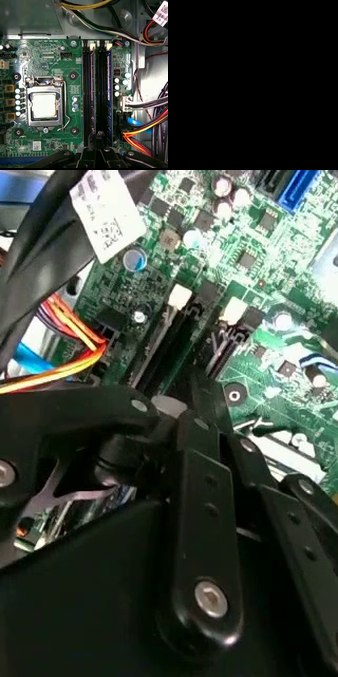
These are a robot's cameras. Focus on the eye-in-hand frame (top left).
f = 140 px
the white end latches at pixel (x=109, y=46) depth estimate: 0.17 m
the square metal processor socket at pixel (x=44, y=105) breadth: 0.03 m
